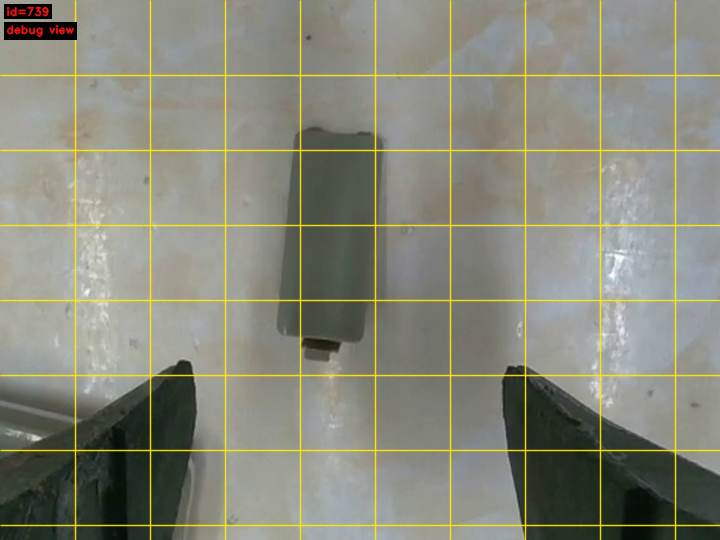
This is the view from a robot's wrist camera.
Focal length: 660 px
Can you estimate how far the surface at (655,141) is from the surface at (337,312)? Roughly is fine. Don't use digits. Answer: Four inches.
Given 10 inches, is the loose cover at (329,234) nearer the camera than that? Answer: Yes.
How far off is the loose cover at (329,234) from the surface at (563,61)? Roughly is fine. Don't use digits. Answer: Three inches.
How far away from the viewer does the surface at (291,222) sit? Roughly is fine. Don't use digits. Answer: Seven inches.
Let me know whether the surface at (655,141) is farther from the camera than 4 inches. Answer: Yes.
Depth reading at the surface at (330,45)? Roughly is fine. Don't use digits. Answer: Seven inches.
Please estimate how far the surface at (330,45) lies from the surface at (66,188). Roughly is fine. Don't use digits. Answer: Three inches.
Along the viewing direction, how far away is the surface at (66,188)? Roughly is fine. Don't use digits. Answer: Eight inches.
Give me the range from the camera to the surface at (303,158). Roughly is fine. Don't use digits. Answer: Seven inches.
